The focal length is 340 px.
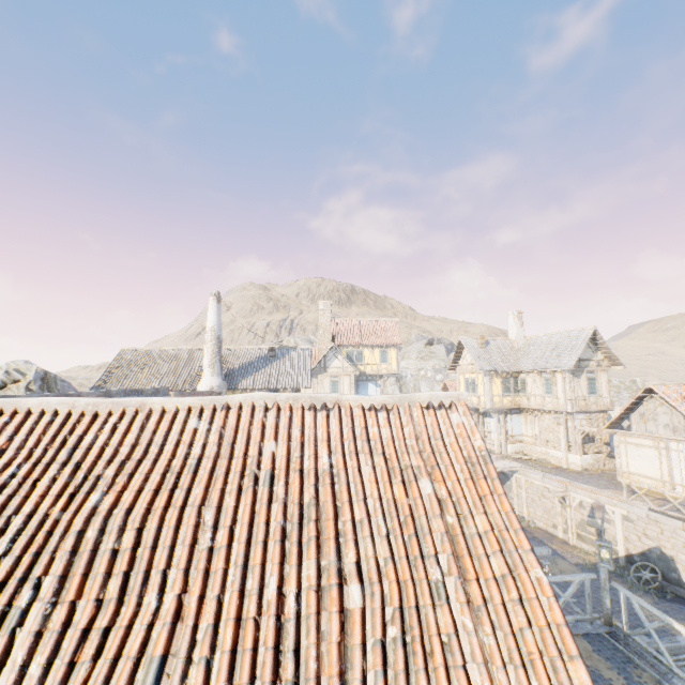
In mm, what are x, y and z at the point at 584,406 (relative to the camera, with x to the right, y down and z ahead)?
(17209, 4521, 24312)

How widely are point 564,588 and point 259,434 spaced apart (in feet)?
61.4

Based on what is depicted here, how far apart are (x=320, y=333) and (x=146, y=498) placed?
3221cm

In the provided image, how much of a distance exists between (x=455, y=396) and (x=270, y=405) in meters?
2.96

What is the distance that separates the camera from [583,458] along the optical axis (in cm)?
2367

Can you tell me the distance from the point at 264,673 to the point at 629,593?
9690 mm

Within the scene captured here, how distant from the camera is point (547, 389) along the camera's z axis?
2573 cm

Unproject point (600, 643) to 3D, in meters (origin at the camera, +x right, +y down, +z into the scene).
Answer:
(6.15, 7.17, 8.15)

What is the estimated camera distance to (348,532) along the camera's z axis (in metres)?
3.87

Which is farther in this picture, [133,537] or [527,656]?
[133,537]

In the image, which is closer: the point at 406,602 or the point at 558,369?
the point at 406,602

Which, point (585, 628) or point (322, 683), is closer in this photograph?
point (322, 683)

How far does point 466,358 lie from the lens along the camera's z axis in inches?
1195

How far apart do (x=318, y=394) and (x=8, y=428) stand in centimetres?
431

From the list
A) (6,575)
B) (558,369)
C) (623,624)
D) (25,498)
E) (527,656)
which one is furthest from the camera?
(558,369)

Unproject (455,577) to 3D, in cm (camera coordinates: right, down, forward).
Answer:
(117, 244, 356)

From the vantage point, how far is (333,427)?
199 inches

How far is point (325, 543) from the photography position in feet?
12.4

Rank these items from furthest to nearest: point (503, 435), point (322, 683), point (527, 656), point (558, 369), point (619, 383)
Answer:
point (619, 383) > point (503, 435) > point (558, 369) > point (527, 656) > point (322, 683)

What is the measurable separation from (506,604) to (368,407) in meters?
2.82

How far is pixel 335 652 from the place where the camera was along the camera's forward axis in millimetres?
3043

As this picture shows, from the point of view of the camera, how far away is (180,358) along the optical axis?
24266mm

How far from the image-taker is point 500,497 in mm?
4301
